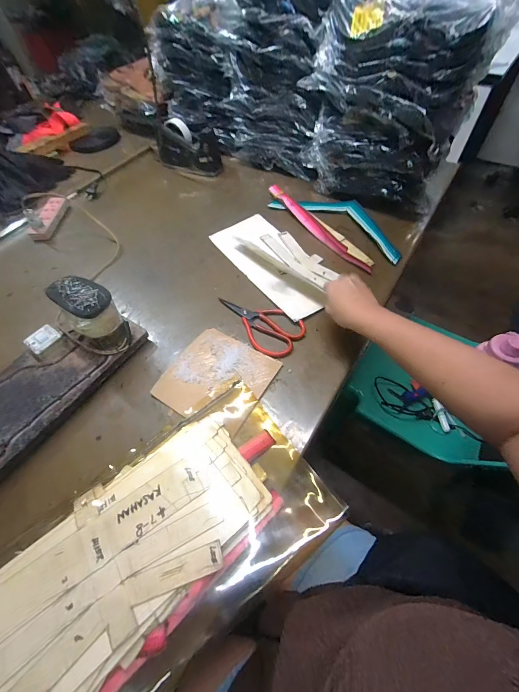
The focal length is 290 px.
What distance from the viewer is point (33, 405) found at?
0.45m

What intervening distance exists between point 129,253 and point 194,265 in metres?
0.16

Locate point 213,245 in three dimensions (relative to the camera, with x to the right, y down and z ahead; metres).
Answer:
(-0.107, -0.233, 0.678)

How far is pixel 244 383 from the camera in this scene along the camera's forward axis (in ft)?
1.54

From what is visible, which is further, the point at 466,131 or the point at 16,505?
the point at 466,131

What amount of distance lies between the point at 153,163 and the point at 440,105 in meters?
0.79

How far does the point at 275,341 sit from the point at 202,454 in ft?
0.74

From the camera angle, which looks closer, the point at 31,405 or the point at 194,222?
the point at 31,405

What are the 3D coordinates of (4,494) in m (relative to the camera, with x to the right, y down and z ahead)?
(-0.343, 0.201, 0.392)

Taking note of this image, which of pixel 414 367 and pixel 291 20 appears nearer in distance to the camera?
pixel 414 367

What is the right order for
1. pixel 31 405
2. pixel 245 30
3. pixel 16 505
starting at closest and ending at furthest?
pixel 16 505
pixel 31 405
pixel 245 30

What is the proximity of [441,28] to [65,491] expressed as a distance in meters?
0.91

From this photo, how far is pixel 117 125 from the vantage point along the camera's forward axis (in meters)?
1.07

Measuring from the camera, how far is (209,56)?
2.415 ft

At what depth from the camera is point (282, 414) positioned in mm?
445

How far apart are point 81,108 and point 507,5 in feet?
5.08

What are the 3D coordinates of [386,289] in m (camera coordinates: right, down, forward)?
(0.256, -0.114, 0.590)

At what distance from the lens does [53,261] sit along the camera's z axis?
690mm

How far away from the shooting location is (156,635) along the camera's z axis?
0.30m

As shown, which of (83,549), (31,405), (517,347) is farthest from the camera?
(517,347)

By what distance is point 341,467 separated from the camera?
103.8 cm

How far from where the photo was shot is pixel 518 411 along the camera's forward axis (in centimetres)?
29.4

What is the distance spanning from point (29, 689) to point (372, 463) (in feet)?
3.20
